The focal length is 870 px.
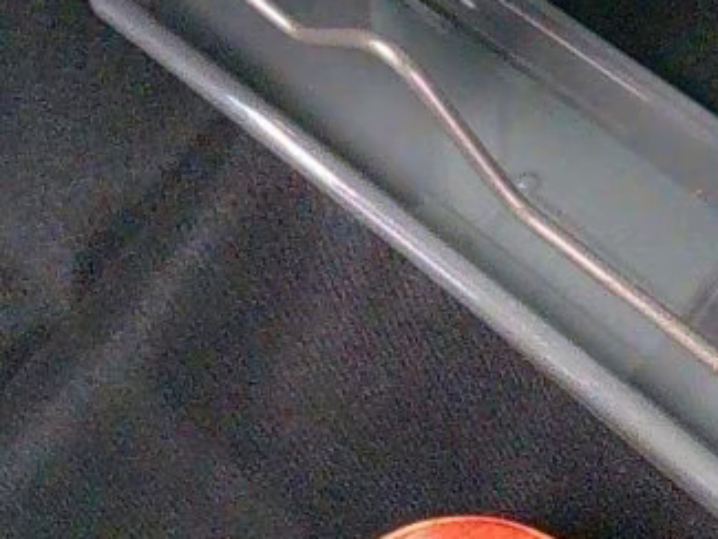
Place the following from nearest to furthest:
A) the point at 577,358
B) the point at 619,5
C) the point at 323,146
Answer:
the point at 577,358 < the point at 323,146 < the point at 619,5

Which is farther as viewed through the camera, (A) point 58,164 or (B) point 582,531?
(A) point 58,164

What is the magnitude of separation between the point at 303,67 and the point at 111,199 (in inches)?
2.31

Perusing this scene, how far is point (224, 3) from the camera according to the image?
22.6 cm

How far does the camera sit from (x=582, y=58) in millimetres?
205

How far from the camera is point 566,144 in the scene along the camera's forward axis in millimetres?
204

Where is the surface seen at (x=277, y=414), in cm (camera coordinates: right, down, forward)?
(-1.8, 3.3, 20.1)

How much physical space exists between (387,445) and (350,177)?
0.060m

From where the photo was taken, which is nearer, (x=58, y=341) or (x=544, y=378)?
(x=544, y=378)

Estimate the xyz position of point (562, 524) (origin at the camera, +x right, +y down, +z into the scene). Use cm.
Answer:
(4.4, 5.6, 18.5)

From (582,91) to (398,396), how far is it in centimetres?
8.4

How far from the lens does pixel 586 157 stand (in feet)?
0.663

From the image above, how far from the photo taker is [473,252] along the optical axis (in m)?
0.193

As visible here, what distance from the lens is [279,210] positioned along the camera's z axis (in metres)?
0.217

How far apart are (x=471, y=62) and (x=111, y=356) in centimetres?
11.2

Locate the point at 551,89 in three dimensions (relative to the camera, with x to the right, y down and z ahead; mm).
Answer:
(46, -43, 208)

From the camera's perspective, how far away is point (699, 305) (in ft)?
0.440

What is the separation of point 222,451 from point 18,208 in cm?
8.3

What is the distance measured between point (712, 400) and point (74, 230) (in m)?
0.156

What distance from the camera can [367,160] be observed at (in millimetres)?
206

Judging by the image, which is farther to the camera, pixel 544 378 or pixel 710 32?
pixel 710 32

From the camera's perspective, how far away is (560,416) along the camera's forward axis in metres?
0.191

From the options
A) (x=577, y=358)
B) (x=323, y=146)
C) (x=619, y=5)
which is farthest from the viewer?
(x=619, y=5)
